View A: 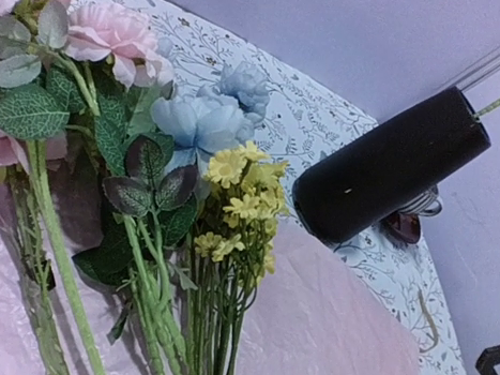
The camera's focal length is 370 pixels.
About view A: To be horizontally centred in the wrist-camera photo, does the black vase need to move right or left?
Left
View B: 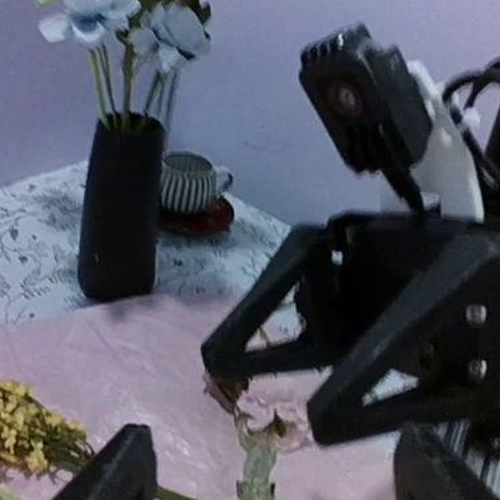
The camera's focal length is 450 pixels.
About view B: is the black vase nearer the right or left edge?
Left
